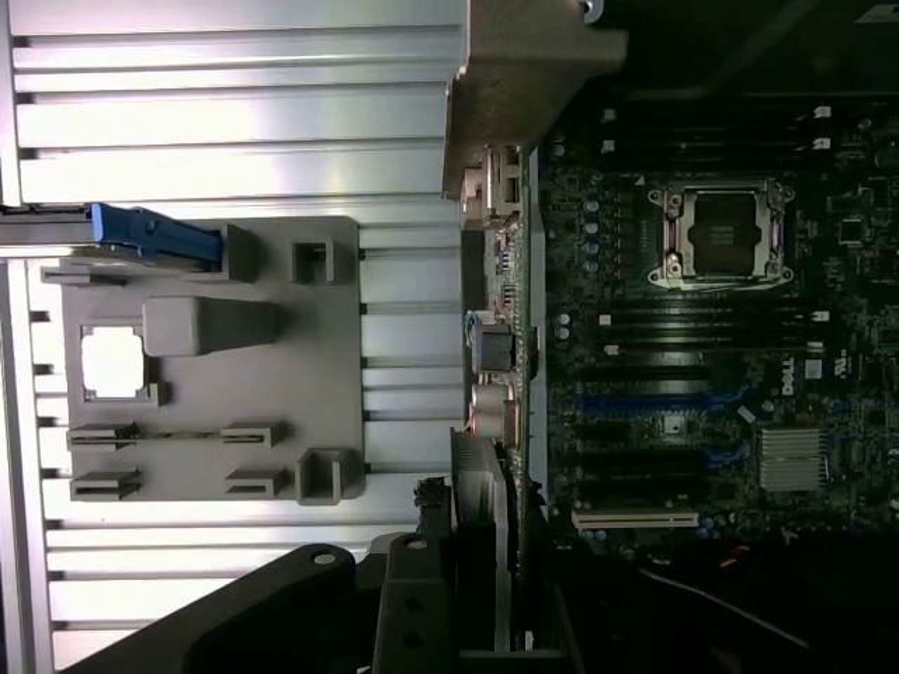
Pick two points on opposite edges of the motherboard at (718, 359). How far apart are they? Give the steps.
Actual size ≈ 30.2 cm
Opposite edges: (718, 104), (718, 538)
Size in pixels = 538 − 104 = 434 px
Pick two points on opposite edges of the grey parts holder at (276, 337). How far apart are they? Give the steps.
Actual size ≈ 21.6 cm
Opposite edges: (68, 365), (360, 359)
Size in pixels = √((360 − 68)² + (365 − 359)²) = 292 px
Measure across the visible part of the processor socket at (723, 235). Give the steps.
Actual size ≈ 8.4 cm
Opposite edges: (662, 235), (783, 235)
Size in pixels = 783 − 662 = 121 px
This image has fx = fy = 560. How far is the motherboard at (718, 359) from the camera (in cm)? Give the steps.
Distance = focal length × actual size / size in pixels = 560 × 30.2 / 434 = 39.0 cm
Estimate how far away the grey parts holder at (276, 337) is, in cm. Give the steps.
Distance = focal length × actual size / size in pixels = 560 × 21.6 / 292 = 41.4 cm
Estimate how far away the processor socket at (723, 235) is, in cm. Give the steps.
Distance = focal length × actual size / size in pixels = 560 × 8.4 / 121 = 38.9 cm
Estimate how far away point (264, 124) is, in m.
0.40
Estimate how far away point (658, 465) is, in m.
0.39
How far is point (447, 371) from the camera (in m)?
0.41
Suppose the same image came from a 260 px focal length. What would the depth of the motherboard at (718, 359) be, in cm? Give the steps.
Distance = focal length × actual size / size in pixels = 260 × 30.2 / 434 = 18.1 cm
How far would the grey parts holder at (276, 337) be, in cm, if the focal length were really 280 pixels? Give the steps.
Distance = focal length × actual size / size in pixels = 280 × 21.6 / 292 = 20.7 cm
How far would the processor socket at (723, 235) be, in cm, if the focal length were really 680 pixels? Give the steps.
Distance = focal length × actual size / size in pixels = 680 × 8.4 / 121 = 47.2 cm
